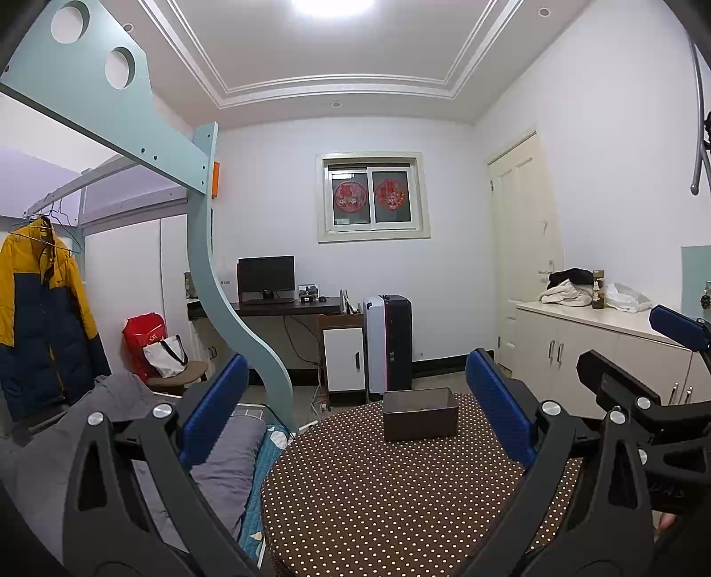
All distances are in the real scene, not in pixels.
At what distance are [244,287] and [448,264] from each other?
6.012ft

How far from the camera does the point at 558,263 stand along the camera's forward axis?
5.004 ft

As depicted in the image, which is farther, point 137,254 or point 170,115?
point 170,115

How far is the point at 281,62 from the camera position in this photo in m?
1.62

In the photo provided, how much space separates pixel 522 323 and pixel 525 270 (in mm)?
803

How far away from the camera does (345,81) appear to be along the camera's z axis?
1954 millimetres

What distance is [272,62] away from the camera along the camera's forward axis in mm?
1595

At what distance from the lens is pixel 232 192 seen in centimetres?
231.5

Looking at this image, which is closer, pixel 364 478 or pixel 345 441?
pixel 364 478

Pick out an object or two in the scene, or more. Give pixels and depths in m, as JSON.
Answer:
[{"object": "suitcase", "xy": [391, 341], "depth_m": 1.887}, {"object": "dark brown open box", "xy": [420, 414], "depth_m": 0.436}, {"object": "brown white-dotted cloth", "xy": [378, 496], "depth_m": 0.296}, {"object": "monitor", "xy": [266, 275], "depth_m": 2.233}]

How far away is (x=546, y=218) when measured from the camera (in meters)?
1.62

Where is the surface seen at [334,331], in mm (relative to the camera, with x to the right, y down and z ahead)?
(-148, 372, 1772)

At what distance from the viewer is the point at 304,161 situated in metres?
2.38

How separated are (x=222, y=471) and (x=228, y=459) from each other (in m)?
0.05

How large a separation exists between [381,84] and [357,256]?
5.196ft

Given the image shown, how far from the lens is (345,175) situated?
2.49 meters

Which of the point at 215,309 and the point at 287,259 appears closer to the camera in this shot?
the point at 215,309

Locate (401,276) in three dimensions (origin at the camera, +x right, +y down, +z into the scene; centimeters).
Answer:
(39.1, 1.1, 243.0)
